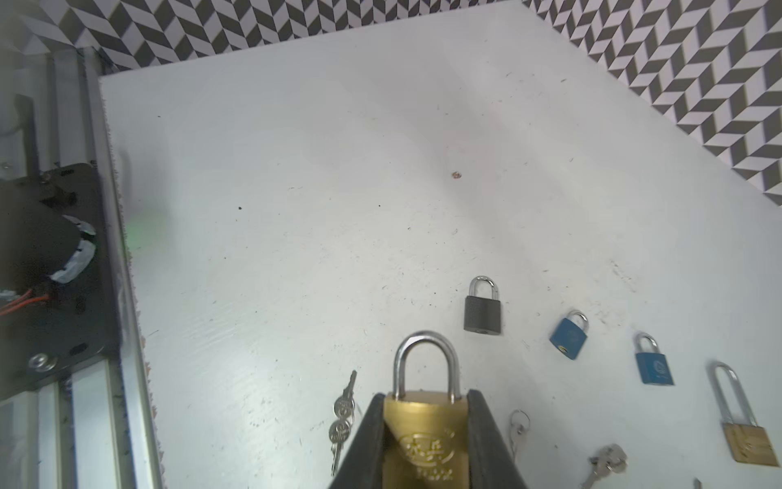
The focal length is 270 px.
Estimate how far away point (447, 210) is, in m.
0.30
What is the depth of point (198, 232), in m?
0.26
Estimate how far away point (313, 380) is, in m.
0.21
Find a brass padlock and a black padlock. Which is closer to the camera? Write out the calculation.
Brass padlock: at (425, 457), depth ≈ 7.3 cm
Black padlock: at (482, 309), depth ≈ 24.4 cm
Compare the depths: 7.3 < 24.4
Answer: brass padlock
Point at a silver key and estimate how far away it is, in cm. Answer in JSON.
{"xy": [343, 404], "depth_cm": 20.7}
